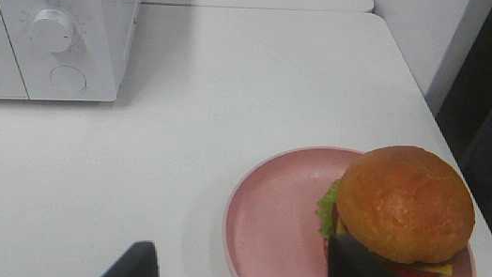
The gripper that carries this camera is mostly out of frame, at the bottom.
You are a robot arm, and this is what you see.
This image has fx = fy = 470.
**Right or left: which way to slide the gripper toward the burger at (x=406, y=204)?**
right

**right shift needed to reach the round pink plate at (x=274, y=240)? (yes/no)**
yes

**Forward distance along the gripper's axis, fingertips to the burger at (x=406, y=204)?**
19.9 centimetres

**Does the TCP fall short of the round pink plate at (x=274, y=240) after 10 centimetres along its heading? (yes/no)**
yes

